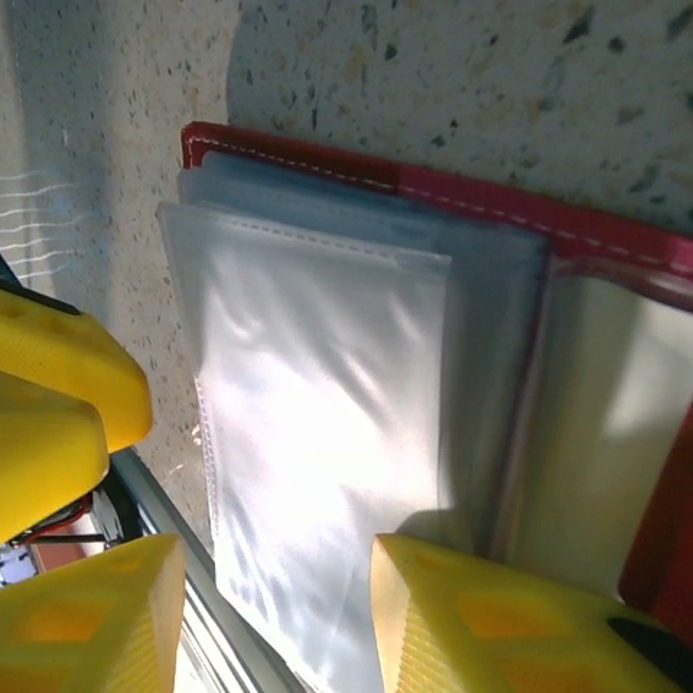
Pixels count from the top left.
Must the jaws be moved left so they line up with the stitched red cover located at x=676, y=576? Reply YES or NO.
NO
Depth reading at the stitched red cover located at x=676, y=576? Reply in plain English.
The depth is 6.0 centimetres.
